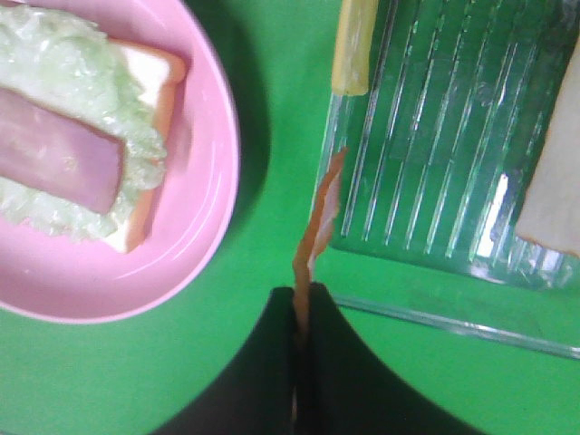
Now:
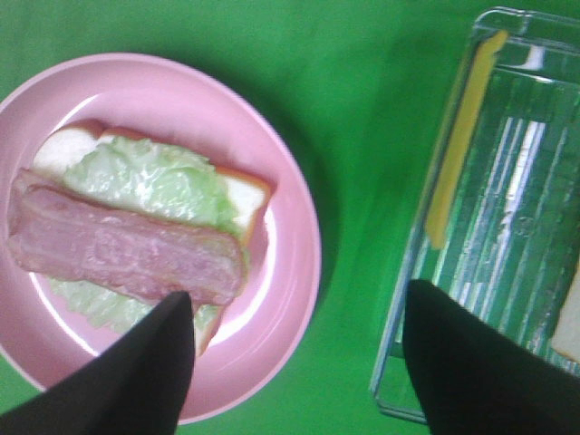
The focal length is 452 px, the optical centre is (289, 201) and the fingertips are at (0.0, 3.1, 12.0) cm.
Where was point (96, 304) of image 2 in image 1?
[8, 198]
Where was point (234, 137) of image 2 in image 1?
[136, 5]
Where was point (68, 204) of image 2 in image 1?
out of view
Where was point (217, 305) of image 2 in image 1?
[134, 196]
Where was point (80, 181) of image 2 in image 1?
out of view
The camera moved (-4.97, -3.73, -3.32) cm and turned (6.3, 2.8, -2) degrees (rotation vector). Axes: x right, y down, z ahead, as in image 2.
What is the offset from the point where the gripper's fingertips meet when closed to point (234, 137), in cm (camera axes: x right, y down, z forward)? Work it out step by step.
Same point in image 1: (136, 5)
Lens distortion: small
Corrected for the turn = (136, 5) rotated by (-6.3, -2.8, 2) degrees = (124, 53)
Shift in x = 124 - 234 = -110 px
Pixels from centre = 124 - 289 = -165 px
Depth = (focal length * move right - pixels from centre * move ahead) / shift = (452 * (-4.97) - (-165) * (-3.32)) / (-110) = (-2246.44 - 547.8) / (-110) = -2794.24 / (-110) = 25.4 cm
Right of the camera = (x - centre x) * depth / focal length = (234 - 289) * 25.4 / 452 = -3.1 cm
Down from the camera = (y - centre y) * depth / focal length = (137 - 201) * 25.4 / 452 = -3.6 cm
From the fingertips = (right, down, depth) - fingertips = (-3.1, -3.6, 25.4) - (0.0, 3.1, 12.0) = (-3.1, -6.7, 13.4) cm
Between the fingers? no
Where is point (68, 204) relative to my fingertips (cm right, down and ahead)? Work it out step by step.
Same point in image 1: out of view, so can't triangulate
Estimated depth ~ 24.8 cm
Right of the camera = (x - centre x) * depth / focal length = (68 - 289) * 24.8 / 452 = -12.1 cm
Down from the camera = (y - centre y) * depth / focal length = (204 - 201) * 24.8 / 452 = 0.2 cm
From the fingertips = (right, down, depth) - fingertips = (-12.1, 0.2, 24.8) - (0.0, 3.1, 12.0) = (-12.1, -2.9, 12.8) cm
Between the fingers? no
